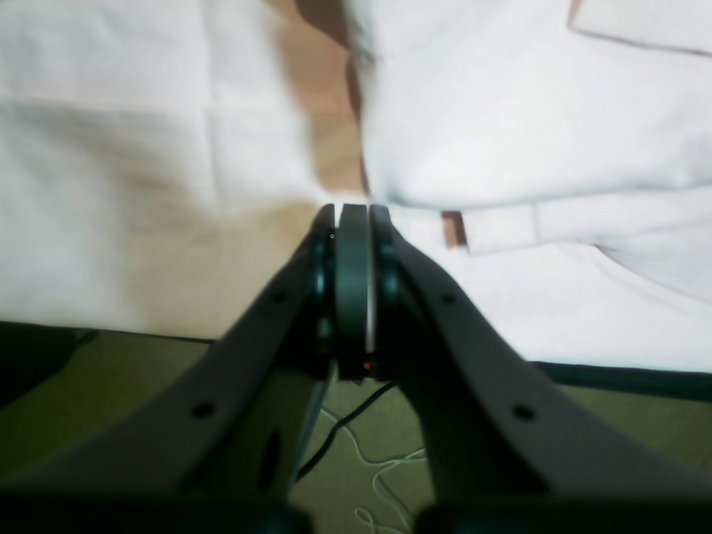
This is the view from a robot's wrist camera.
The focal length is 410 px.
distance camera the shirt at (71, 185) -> 16.5 centimeters
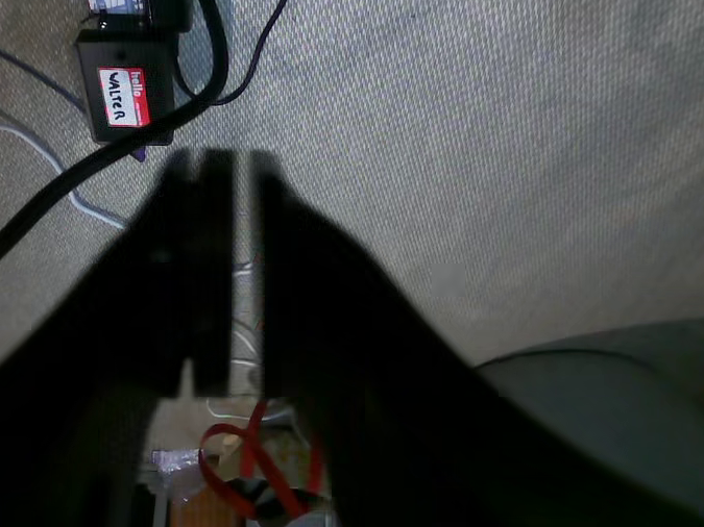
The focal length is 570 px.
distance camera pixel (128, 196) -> 80.7 centimeters
